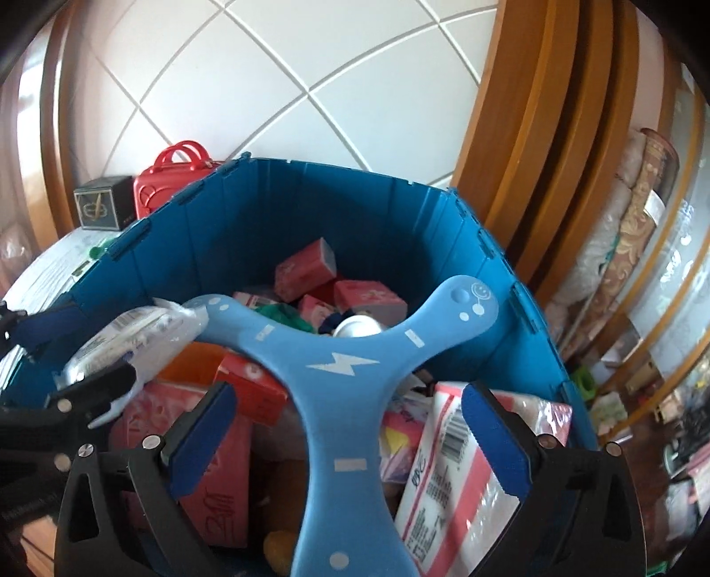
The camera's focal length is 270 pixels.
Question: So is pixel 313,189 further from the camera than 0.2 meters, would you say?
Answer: yes

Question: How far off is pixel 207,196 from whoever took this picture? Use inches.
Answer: ~12.0 inches

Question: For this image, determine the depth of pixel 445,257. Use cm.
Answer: ~39.7 centimeters

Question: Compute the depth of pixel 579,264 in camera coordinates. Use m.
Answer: ~0.636 meters

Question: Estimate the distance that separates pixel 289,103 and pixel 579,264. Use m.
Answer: ~0.980 meters

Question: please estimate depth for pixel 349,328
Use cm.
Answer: ~18.9 centimeters

